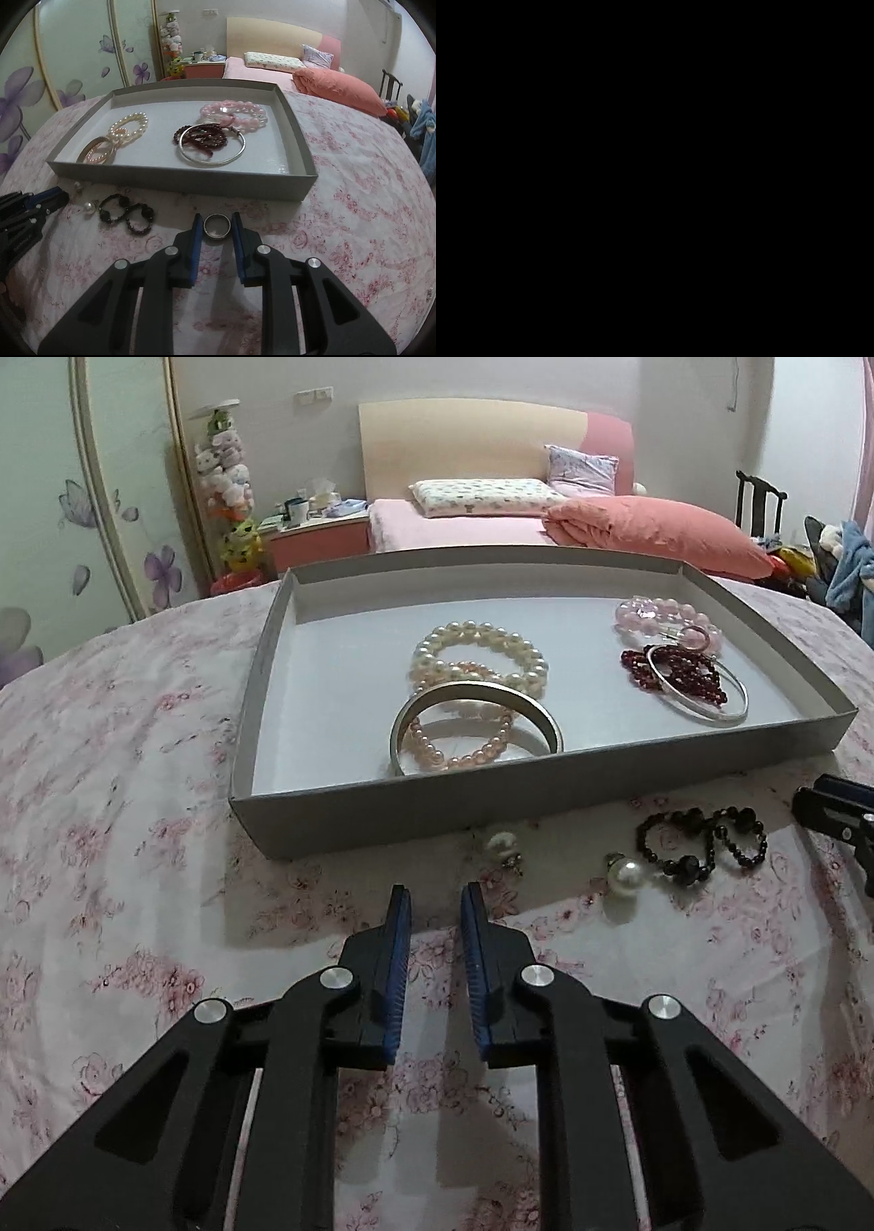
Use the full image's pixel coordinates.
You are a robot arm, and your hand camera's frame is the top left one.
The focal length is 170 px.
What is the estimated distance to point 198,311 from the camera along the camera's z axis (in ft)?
0.283

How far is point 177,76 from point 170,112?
6.361 ft

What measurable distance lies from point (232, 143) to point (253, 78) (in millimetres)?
1288

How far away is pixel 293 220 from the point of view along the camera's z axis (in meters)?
0.128

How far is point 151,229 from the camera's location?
12.6 centimetres

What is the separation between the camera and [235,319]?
0.082 meters

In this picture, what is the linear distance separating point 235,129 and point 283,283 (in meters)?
0.184

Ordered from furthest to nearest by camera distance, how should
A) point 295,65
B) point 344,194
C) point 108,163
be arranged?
point 295,65, point 108,163, point 344,194

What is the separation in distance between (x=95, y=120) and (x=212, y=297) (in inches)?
12.97

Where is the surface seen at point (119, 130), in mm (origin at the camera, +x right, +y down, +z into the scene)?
(-143, -69, 209)

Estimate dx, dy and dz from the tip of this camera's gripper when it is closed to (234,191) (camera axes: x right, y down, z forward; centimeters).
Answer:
(1.3, -2.6, 0.4)

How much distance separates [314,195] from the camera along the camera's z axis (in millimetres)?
142

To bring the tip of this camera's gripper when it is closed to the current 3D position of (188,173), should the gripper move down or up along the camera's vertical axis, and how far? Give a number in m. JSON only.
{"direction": "up", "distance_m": 0.041}

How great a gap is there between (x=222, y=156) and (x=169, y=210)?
0.077 m

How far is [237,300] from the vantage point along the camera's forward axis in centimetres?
9.1

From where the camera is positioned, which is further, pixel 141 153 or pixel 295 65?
pixel 295 65

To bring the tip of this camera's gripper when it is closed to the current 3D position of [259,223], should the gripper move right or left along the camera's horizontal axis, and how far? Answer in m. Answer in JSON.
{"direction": "right", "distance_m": 0.033}

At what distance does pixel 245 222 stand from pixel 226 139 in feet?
0.312

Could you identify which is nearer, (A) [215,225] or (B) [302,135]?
(A) [215,225]

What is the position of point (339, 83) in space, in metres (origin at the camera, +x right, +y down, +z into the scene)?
(0.801, -0.627, 0.746)

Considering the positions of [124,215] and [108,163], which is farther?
[108,163]

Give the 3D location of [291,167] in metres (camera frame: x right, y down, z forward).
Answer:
(0.076, -0.011, 0.160)

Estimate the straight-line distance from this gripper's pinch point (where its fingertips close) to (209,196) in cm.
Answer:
2.7

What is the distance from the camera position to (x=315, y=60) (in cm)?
136.4

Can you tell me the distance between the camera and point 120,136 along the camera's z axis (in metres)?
0.197

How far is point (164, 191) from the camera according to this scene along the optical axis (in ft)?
0.487

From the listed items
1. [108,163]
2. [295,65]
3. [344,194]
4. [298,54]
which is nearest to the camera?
[344,194]
